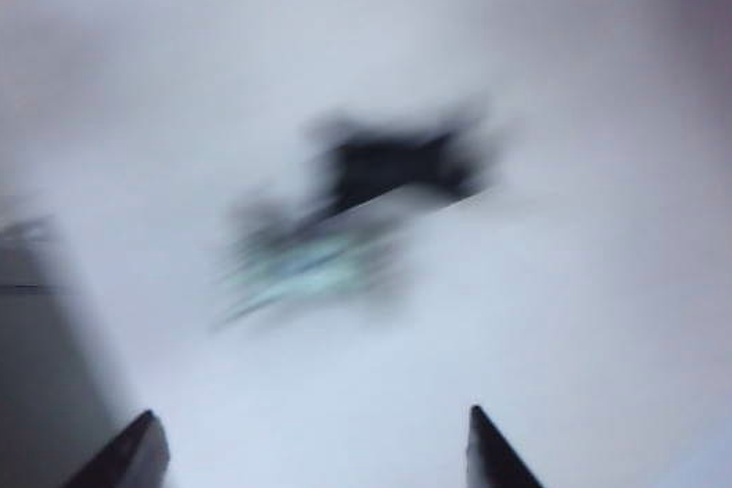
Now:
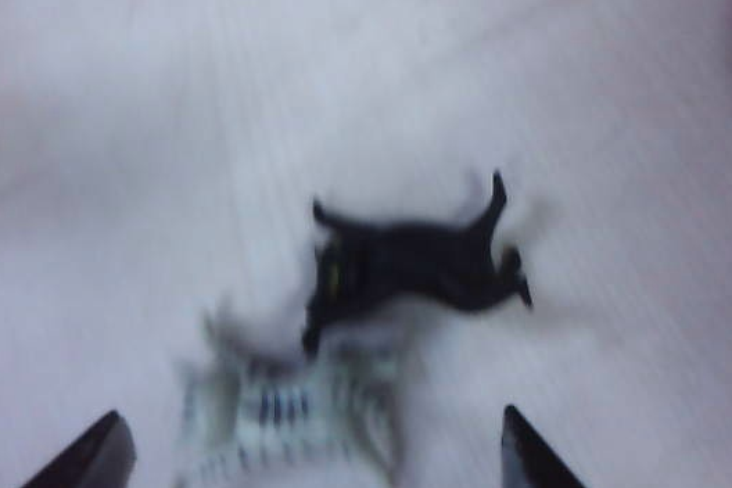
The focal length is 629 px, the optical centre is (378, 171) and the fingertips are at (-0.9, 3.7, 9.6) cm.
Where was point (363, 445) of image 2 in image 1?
[363, 291]
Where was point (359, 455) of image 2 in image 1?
[360, 297]
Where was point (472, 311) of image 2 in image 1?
[445, 199]
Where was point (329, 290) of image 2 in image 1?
[332, 183]
